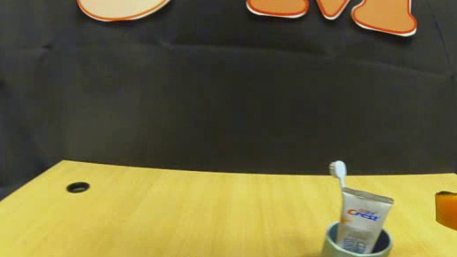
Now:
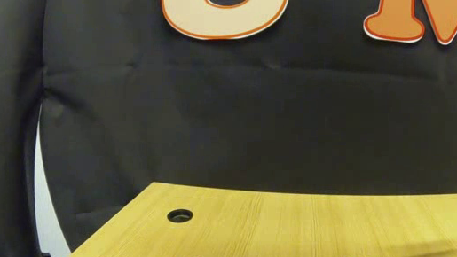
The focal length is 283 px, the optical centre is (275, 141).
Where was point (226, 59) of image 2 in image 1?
[125, 39]
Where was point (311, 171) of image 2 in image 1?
[200, 146]
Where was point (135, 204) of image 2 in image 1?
[42, 178]
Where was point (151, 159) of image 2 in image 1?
[57, 135]
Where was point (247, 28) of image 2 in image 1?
[141, 10]
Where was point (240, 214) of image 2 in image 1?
[130, 185]
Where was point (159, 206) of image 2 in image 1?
[62, 179]
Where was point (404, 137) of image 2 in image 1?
[291, 113]
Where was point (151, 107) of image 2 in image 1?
[59, 85]
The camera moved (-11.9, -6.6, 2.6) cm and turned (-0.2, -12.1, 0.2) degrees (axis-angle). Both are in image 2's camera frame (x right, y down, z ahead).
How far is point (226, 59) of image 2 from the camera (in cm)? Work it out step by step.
Same point in image 1: (125, 39)
Lens distortion: too large to triangulate
Depth: about 56.1 cm
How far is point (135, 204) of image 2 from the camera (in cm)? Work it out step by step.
Same point in image 1: (42, 178)
Lens distortion: too large to triangulate
Depth: about 59.6 cm
